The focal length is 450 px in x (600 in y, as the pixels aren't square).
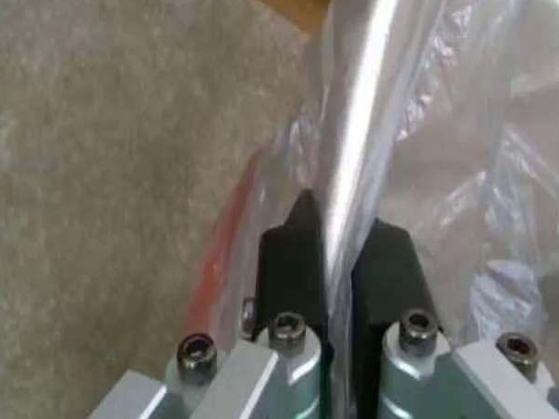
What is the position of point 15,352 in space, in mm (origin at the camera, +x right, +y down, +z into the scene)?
(-186, 75, 318)

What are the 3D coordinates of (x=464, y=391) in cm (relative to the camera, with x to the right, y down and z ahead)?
(3.3, 2.4, 7.9)

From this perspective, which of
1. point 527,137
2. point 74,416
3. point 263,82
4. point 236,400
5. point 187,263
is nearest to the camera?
point 236,400

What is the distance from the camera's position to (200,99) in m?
0.433

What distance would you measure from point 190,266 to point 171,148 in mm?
84

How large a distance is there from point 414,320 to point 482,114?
0.090 metres

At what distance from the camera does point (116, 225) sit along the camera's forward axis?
0.370m

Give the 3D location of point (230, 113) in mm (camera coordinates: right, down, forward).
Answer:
(-47, -70, 440)

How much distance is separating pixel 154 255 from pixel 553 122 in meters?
0.298

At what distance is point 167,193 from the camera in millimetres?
393

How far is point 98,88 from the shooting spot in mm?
399

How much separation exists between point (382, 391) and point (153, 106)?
36.0 cm

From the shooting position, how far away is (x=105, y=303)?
0.349m

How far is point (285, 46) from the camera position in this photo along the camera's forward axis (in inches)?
19.30

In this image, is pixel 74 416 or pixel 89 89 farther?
pixel 89 89

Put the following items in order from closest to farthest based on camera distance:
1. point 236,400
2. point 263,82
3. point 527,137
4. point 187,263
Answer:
point 236,400, point 527,137, point 187,263, point 263,82

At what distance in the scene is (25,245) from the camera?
13.39 inches

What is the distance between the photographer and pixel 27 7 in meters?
0.397

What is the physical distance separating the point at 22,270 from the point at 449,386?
0.335 m

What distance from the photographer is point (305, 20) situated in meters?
0.494

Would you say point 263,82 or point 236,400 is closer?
point 236,400

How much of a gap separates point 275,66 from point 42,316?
283mm

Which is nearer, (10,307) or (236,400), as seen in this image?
(236,400)
